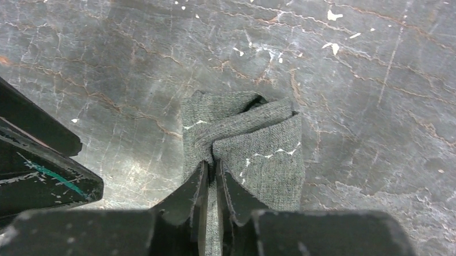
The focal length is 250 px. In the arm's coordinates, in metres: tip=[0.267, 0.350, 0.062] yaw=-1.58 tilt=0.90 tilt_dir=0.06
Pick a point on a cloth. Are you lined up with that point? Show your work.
Cloth: at (242, 129)
Where the gripper would land if lowered vertically: (215, 163)
Error right in the image ≈ 0.018 m
Error up in the image ≈ 0.023 m
Image right, in the arm's axes = (cos(yaw), sin(yaw)) = (cos(-1.58), sin(-1.58)) = (-0.009, -1.000)
Image up, in the arm's axes = (-sin(yaw), cos(yaw)) = (1.000, -0.009)
Move = error right * image right + error up * image up = 0.018 * (-0.009, -1.000) + 0.023 * (1.000, -0.009) = (0.023, -0.018) m
Goal = tip + move = (0.267, 0.350) + (0.023, -0.018) = (0.290, 0.332) m
Length of the move = sqrt(0.023^2 + (-0.018)^2) = 0.029 m
Lined up (within 0.02 m)? 0.029 >= 0.02, so no
